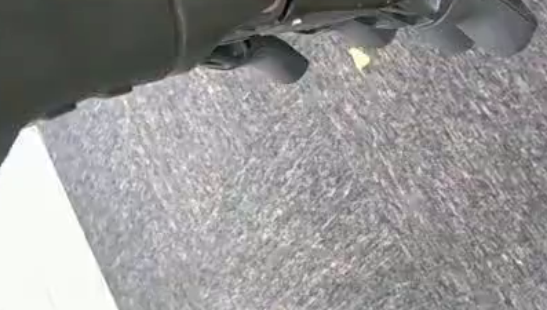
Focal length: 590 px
Which one is less deep in the scene, pixel (357,232) or pixel (108,183)?
(a) pixel (108,183)
(b) pixel (357,232)
=> b
Which one is less deep in the scene, pixel (469,211) or pixel (349,101)?
(a) pixel (349,101)
(b) pixel (469,211)
=> b
Which one is less deep in the scene, pixel (389,204) or pixel (175,291)?
(a) pixel (175,291)
(b) pixel (389,204)
=> b
